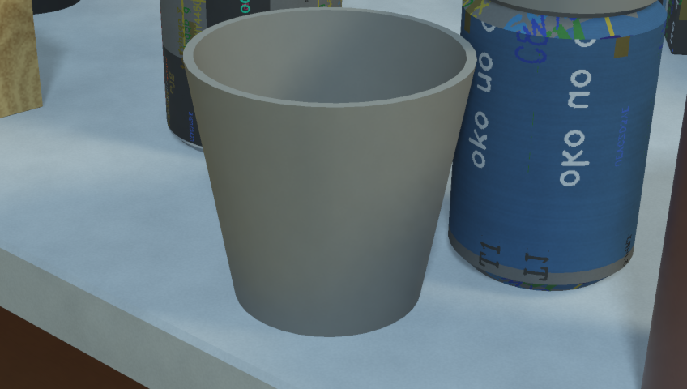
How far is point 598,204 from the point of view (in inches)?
14.51

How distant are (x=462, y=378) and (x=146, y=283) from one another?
11.2cm

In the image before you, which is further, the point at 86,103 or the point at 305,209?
the point at 86,103

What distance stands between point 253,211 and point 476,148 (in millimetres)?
78

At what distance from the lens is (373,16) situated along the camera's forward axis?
0.387m

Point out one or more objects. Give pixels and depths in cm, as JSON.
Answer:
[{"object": "cup", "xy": [328, 169], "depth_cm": 32.5}]

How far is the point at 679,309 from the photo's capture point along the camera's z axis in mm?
299

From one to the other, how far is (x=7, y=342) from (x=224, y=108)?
1.229 meters

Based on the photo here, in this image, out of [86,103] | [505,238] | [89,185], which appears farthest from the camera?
[86,103]

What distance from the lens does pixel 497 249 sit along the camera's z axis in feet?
1.248

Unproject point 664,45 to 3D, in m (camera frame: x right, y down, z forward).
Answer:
(0.167, -0.077, 0.609)

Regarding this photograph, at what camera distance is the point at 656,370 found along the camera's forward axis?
315 millimetres

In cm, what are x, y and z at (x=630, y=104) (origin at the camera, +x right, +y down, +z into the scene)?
(8.8, -2.7, 35.8)

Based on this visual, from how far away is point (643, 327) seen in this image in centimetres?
36.9

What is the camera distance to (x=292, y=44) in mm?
390

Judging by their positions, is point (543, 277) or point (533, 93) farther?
point (543, 277)

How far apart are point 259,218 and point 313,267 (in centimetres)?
2.2

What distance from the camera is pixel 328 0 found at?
0.460 meters
